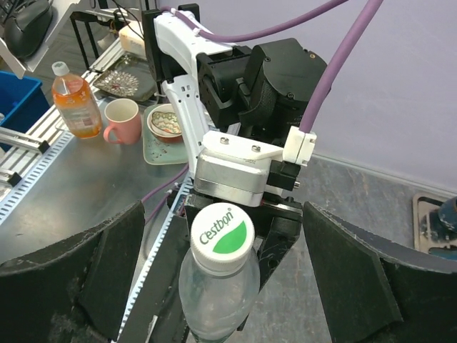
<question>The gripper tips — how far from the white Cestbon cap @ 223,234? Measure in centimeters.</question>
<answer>1.6 centimeters.</answer>
